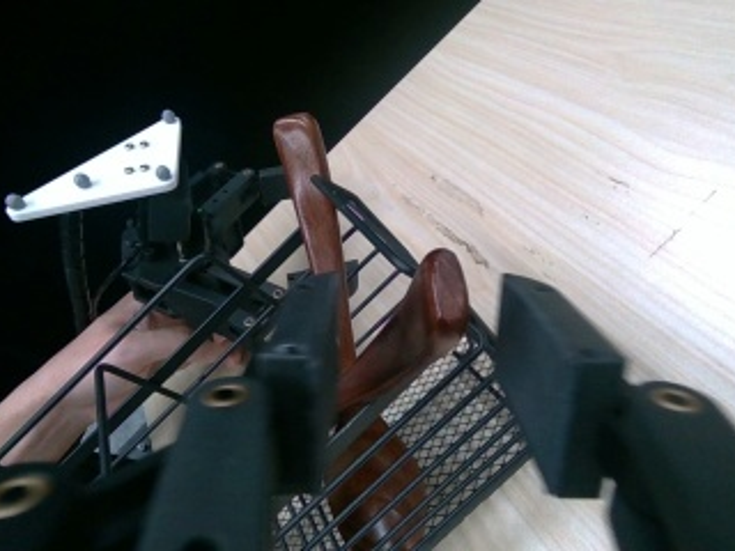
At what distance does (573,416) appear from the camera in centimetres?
7.4

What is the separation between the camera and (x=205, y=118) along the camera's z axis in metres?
0.946

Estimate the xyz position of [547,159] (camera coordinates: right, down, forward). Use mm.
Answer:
(110, -71, 303)

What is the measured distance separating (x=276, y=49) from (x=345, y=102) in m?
0.179

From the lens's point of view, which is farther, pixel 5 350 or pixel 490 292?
pixel 5 350

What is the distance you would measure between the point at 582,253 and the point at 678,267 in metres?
0.045

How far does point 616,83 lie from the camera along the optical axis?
304 mm

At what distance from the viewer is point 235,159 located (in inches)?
40.17

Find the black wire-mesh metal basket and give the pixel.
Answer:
[423, 451]

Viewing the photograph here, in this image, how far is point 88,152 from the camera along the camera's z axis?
35.36 inches

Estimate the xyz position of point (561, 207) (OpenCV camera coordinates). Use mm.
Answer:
(110, -38, 282)

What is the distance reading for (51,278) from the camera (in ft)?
3.372

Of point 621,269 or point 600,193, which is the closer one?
point 621,269

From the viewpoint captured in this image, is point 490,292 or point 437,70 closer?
point 490,292

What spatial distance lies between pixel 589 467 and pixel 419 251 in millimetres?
252

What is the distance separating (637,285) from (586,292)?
0.075ft

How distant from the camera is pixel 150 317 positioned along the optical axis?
0.279 metres

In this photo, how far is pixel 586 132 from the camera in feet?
0.979
